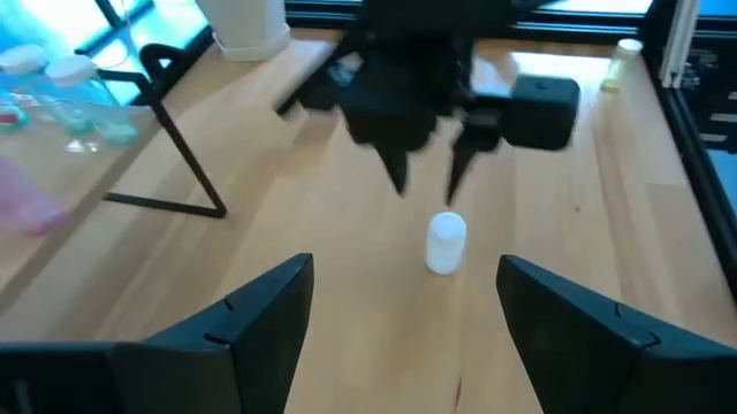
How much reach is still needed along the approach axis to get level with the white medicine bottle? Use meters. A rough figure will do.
About 0.20 m
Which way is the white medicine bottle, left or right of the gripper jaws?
Right
